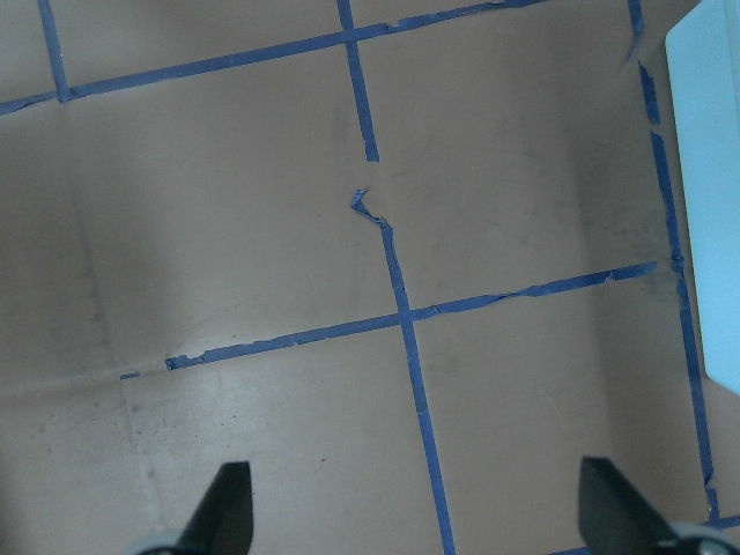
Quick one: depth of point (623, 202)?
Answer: about 45.4 cm
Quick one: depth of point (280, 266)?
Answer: about 45.5 cm
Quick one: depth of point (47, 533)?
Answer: about 47.1 cm
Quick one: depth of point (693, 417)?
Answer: about 47.0 cm
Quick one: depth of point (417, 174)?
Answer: about 45.0 cm
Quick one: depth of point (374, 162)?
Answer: about 44.8 cm
